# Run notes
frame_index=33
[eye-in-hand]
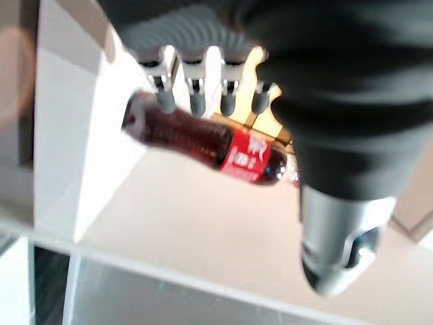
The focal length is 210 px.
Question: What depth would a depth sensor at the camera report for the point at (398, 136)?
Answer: 5.2 cm.

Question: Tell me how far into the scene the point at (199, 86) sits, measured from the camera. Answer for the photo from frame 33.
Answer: 16.1 cm.

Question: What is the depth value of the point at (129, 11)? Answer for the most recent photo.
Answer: 6.7 cm.

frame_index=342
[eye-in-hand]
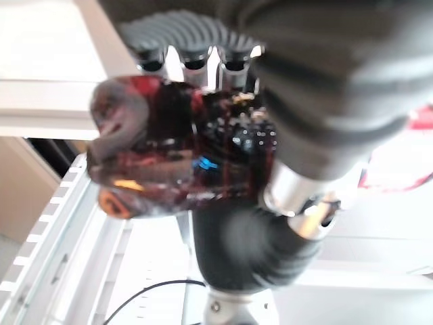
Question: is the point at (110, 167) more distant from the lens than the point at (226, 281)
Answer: No.

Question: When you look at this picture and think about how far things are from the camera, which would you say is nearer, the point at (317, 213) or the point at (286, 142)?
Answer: The point at (286, 142).

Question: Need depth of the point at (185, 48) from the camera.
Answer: 7.7 cm.

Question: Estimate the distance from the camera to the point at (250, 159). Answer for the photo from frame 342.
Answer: 9.8 cm.

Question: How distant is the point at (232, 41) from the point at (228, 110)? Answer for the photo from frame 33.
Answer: 11.8 cm.

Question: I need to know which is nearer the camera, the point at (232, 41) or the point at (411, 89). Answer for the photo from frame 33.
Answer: The point at (411, 89).

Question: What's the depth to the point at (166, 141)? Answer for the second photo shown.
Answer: 9.3 cm.

